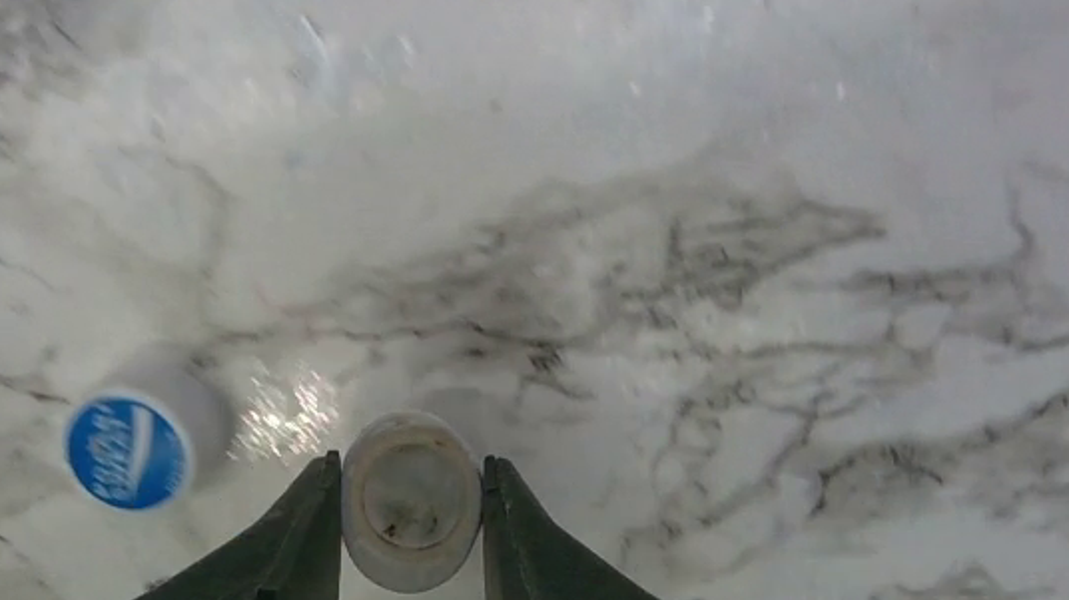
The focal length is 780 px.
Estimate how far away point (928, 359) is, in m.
0.151
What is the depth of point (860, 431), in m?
0.157
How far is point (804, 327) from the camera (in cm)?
15.1
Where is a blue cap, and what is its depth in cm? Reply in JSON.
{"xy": [128, 451], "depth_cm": 15.4}
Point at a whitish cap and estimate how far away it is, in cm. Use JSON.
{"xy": [413, 503], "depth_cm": 13.7}
